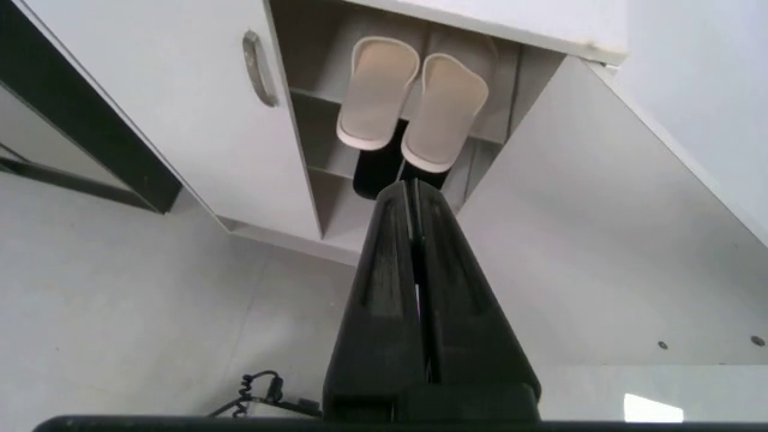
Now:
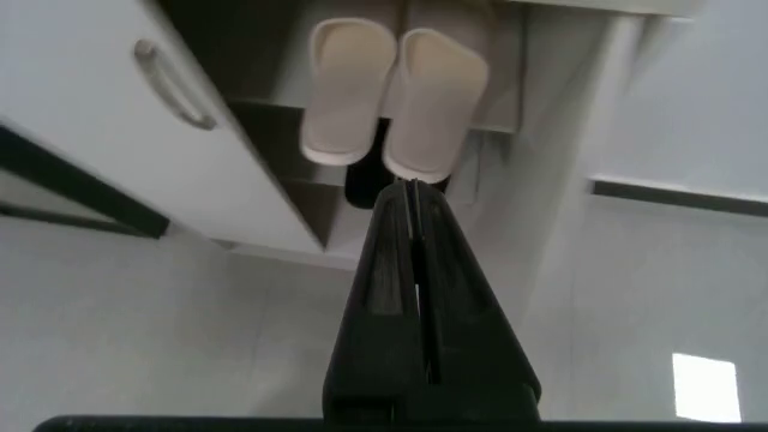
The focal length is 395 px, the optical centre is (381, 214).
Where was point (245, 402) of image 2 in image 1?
[227, 375]
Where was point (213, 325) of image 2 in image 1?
[205, 300]
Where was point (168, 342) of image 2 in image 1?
[160, 311]
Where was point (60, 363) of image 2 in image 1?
[51, 319]
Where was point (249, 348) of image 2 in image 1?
[237, 325]
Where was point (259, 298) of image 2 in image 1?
[253, 279]
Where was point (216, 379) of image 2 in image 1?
[202, 351]
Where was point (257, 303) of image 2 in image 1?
[250, 283]
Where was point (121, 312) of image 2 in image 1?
[119, 278]
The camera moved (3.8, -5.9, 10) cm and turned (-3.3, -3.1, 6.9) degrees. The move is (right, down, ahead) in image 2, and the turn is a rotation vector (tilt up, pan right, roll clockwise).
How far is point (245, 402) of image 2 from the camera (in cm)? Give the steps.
Match in image 1: (227, 375)
Lens distortion: small
Corrected for the turn = (227, 375) rotated by (3.3, 3.1, -6.9) degrees = (272, 362)
Disparity in y = 362 - 402 = -40 px
Pixels from centre = 362 - 214 = 148 px
Depth = (focal length * move down - pixels from centre * move ahead) / disparity = (395 * (-5.9) - 148 * 10) / (-40) = (-2330.5 - 1480) / (-40) = -3810.5 / (-40) = 95.3 cm
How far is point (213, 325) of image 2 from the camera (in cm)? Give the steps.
Match in image 1: (205, 300)
Lens distortion: small
Corrected for the turn = (205, 300) rotated by (3.3, 3.1, -6.9) degrees = (242, 293)
Disparity in y = 293 - 325 = -32 px
Pixels from centre = 293 - 214 = 79 px
Depth = (focal length * move down - pixels from centre * move ahead) / disparity = (395 * (-5.9) - 79 * 10) / (-32) = (-2330.5 - 790) / (-32) = -3120.5 / (-32) = 97.5 cm
